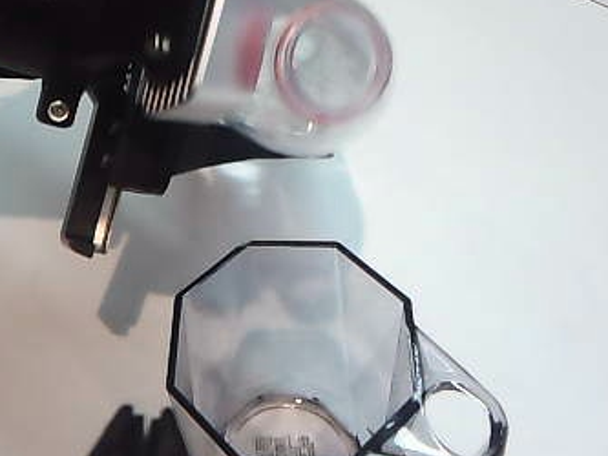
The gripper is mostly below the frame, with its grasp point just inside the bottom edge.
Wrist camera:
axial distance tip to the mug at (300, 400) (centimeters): 17.0
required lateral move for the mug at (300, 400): right
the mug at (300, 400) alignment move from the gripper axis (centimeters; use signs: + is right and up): [3.5, -19.4]
